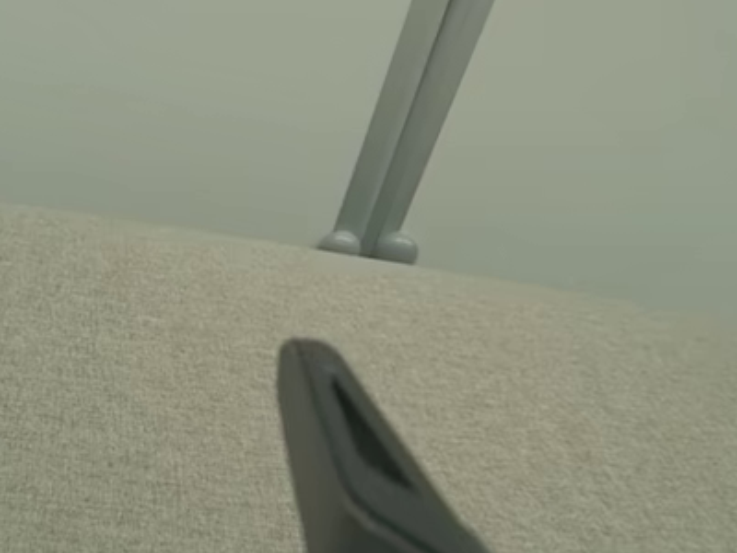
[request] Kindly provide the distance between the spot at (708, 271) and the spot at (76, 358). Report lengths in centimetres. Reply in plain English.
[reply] I get 72.7 cm.
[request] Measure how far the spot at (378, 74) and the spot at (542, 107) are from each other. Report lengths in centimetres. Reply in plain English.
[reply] They're about 14.4 cm apart.
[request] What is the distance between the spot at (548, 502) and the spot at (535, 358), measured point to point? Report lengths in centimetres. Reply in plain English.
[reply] roughly 10.3 cm
